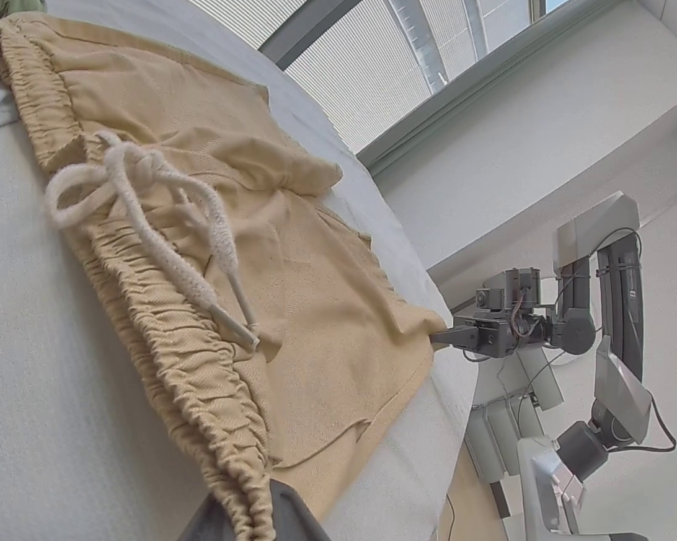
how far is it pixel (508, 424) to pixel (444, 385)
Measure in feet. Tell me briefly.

The estimated distance from pixel (444, 385) to pixel (508, 424) is 6.8 ft.

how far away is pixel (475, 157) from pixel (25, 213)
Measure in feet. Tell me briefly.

The 3D distance between pixel (25, 213) and pixel (475, 157) comes to 7.9 ft.

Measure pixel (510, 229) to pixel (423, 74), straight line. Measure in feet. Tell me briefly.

Pixel (423, 74) lies at a distance from pixel (510, 229) of about 3.8 ft.

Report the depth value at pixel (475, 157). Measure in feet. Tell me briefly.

From the lens, pixel (475, 157) is about 7.0 ft away.

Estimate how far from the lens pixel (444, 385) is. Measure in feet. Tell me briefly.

In this image, the depth of pixel (444, 385) is roughly 1.8 ft.

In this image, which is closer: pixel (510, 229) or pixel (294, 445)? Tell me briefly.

Weighing pixel (510, 229) against pixel (294, 445) for camera distance, the nearer is pixel (294, 445).

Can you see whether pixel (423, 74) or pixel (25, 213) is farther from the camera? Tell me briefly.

Depth comparison of pixel (423, 74) and pixel (25, 213): the farther is pixel (423, 74).

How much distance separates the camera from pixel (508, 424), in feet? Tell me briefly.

The camera is separated from pixel (508, 424) by 6.9 ft.

